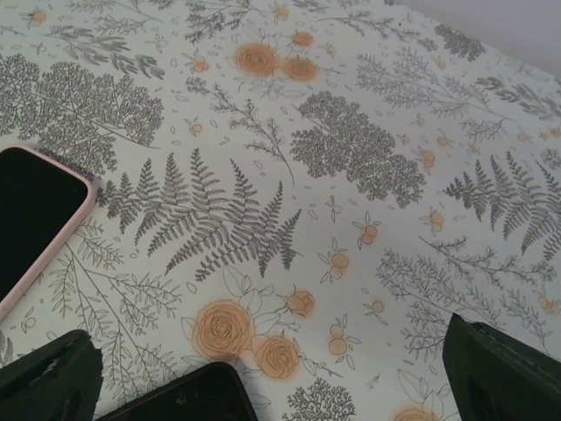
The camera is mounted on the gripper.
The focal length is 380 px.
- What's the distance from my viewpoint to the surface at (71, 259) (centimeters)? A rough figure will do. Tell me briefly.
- Looking through the camera, the surface at (71, 259) is about 25 cm away.
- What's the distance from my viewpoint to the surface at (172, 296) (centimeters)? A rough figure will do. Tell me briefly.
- Looking through the camera, the surface at (172, 296) is about 25 cm away.
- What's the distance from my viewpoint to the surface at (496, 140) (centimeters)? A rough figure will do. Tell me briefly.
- Looking through the camera, the surface at (496, 140) is about 36 cm away.
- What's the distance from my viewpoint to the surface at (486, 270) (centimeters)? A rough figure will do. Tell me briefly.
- Looking through the camera, the surface at (486, 270) is about 30 cm away.
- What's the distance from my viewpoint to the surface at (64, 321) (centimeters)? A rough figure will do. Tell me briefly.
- Looking through the camera, the surface at (64, 321) is about 23 cm away.
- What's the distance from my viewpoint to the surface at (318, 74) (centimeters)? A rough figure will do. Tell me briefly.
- Looking through the camera, the surface at (318, 74) is about 35 cm away.
